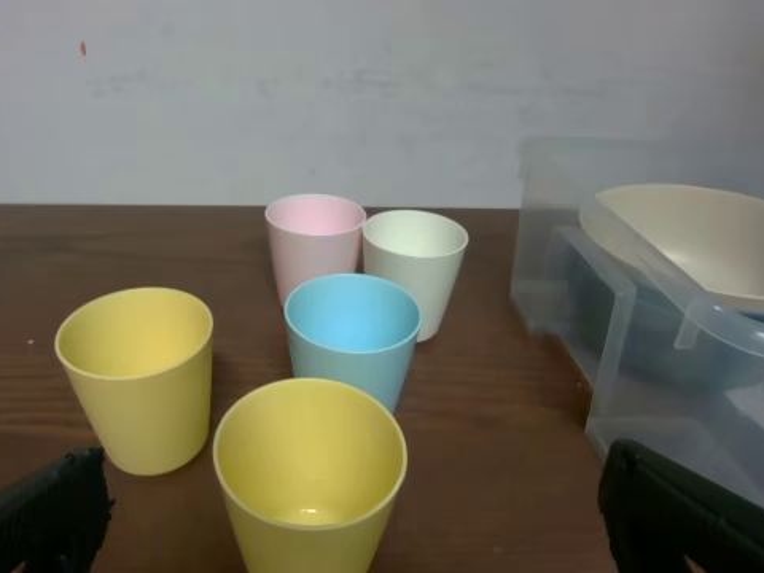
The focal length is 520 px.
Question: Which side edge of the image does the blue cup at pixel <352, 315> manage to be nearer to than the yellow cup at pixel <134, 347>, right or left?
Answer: right

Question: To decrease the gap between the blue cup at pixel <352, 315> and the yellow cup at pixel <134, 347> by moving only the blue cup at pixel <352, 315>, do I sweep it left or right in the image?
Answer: left

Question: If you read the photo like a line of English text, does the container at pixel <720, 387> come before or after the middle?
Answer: after

